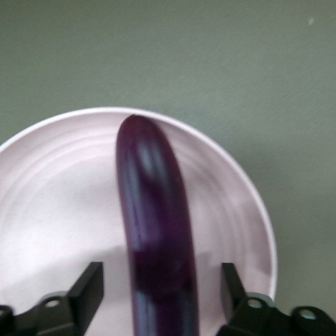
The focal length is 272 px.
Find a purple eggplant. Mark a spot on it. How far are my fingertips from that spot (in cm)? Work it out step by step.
Where the fingertips would meet: at (162, 273), depth ~ 16.4 cm
Purple eggplant: at (156, 224), depth ~ 13.9 cm
Ahead = object depth - fingertip depth = 13.9 - 16.4 = -2.5 cm
Right of the fingertips ~ -0.1 cm
Down from the fingertips ~ -3.5 cm
Straight-line distance = sqrt(ahead**2 + right**2 + down**2) = sqrt((-2.5)**2 + (-0.1)**2 + (-3.5)**2) = 4.3 cm
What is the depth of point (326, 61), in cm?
18.8
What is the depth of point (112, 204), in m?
0.177
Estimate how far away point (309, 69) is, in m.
0.188
